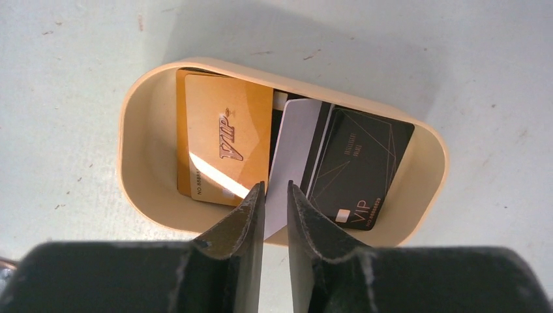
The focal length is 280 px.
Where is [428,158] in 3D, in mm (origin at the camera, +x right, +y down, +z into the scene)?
(99, 1, 185)

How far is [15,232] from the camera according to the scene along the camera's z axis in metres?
0.213

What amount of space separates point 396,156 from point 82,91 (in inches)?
8.07

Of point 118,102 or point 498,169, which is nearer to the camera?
point 118,102

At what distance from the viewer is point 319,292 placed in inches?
2.05

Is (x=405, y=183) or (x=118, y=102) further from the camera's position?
(x=405, y=183)

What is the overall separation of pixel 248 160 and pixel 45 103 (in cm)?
13.3

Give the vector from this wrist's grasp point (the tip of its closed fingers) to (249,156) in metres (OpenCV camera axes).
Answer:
(-0.017, -0.017, 0.026)

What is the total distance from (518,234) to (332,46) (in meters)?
0.246

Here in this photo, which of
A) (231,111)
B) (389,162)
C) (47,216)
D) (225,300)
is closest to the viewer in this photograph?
(225,300)

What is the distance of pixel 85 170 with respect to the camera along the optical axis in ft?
0.645

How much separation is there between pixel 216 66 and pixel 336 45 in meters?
0.076

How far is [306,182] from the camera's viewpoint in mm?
186

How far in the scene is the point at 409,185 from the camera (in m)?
0.198

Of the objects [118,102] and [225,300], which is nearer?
[225,300]

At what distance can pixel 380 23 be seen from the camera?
17.1cm

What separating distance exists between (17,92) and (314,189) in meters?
0.196

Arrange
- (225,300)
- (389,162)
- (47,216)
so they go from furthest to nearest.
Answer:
(47,216) > (389,162) > (225,300)

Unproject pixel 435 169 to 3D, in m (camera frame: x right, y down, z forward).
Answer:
(0.101, 0.009, 0.181)

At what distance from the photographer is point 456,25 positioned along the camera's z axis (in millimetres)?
175

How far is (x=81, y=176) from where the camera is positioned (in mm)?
198

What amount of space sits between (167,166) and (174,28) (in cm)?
8.8

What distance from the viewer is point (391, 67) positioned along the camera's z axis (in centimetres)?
18.3

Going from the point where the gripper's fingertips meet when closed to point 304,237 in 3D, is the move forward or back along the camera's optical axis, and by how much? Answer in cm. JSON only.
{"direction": "back", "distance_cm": 7.0}

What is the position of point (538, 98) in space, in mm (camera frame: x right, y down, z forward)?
(187, -42, 200)

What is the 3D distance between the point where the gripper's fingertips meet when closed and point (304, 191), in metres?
0.043

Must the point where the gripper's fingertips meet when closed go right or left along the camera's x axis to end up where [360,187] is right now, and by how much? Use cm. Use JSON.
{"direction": "right", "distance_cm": 5.7}
